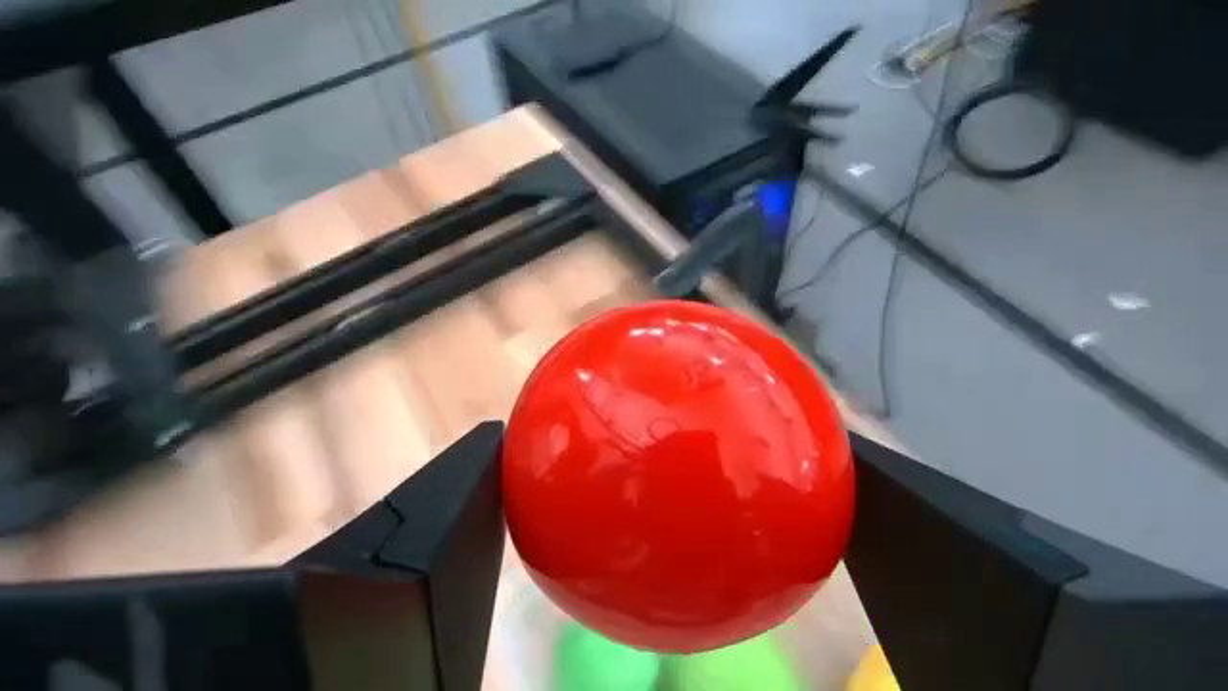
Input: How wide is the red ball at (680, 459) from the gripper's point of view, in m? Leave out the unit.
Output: 0.049
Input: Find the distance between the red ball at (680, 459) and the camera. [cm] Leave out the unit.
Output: 7.8
